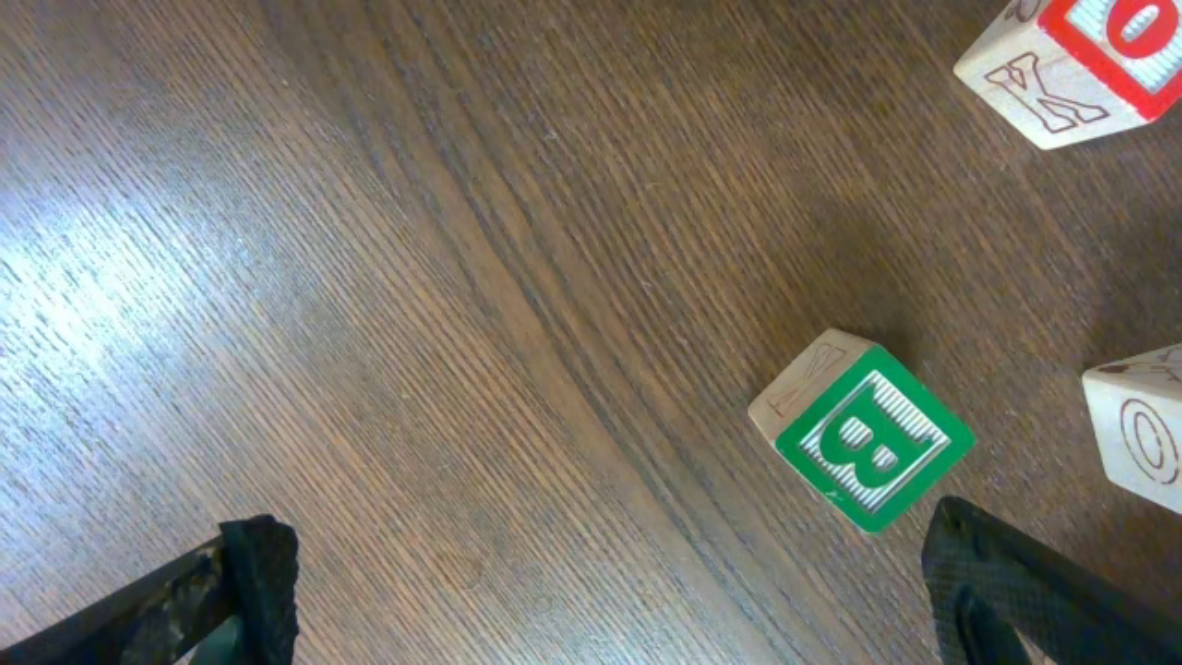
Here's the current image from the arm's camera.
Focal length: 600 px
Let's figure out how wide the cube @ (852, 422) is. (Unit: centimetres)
4.9 cm.
